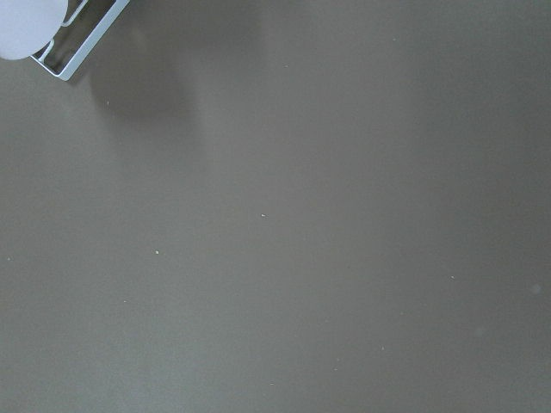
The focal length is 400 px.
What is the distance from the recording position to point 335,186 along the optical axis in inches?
14.92

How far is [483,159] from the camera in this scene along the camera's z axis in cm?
37.1

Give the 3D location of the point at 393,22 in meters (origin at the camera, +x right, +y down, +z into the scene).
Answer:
(0.109, -0.173, 0.371)

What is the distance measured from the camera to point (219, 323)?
0.390 m

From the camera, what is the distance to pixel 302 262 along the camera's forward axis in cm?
38.3

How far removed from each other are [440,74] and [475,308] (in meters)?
0.221

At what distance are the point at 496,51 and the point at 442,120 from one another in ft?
0.261

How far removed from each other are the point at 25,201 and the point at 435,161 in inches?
15.70

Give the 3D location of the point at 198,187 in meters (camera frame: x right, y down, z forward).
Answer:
(-0.075, -0.021, 0.386)

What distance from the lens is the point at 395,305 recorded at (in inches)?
14.97

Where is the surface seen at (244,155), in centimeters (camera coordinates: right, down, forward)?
(-3.0, -5.1, 38.2)

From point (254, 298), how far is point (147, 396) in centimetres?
14.6

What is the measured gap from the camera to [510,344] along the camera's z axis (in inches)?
14.81

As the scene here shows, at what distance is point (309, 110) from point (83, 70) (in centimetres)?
22.3

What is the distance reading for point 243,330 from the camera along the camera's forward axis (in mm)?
389

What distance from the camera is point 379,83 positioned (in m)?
0.374

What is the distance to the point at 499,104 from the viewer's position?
0.369 m

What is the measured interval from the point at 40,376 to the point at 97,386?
6.0cm
